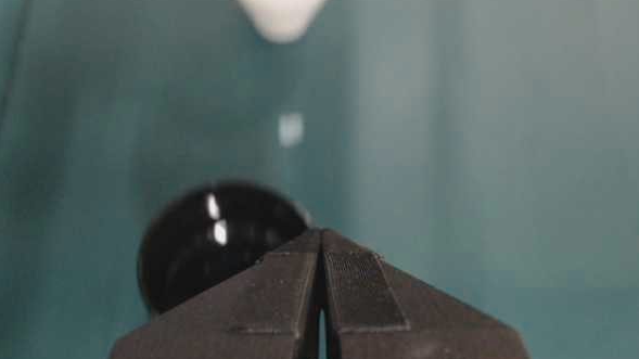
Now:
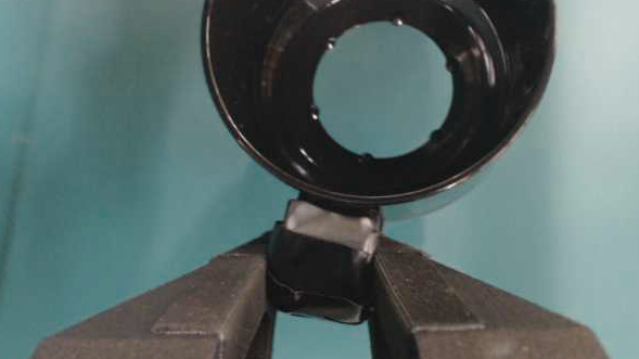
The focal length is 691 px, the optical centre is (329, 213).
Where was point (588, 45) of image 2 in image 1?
[384, 90]
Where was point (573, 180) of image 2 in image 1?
[373, 166]
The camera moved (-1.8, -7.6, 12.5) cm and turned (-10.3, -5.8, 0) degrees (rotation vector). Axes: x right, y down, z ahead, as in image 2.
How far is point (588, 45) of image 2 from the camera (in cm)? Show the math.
Same point in image 1: (384, 90)
Lens distortion: small
Without the rotation = (384, 90) rotated by (10.3, 5.8, 0) degrees = (460, -47)
Disparity in x = 460 - 588 = -128 px
Pixels from centre = 460 - 329 = 131 px
Depth = (focal length * move right - pixels from centre * move ahead) / disparity = (691 * (-1.8) - 131 * 12.5) / (-128) = (-1243.8 - 1637.5) / (-128) = -2881.3 / (-128) = 22.5 cm
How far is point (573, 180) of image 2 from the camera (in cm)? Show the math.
Same point in image 1: (373, 166)
Lens distortion: small
Without the rotation = (373, 166) rotated by (10.3, 5.8, 0) degrees = (446, 37)
Disparity in y = 37 - 180 = -143 px
Pixels from centre = 37 - 213 = -176 px
Depth = (focal length * move down - pixels from centre * move ahead) / disparity = (691 * (-7.6) - (-176) * 12.5) / (-143) = (-5251.6 - (-2200)) / (-143) = -3051.6 / (-143) = 21.3 cm
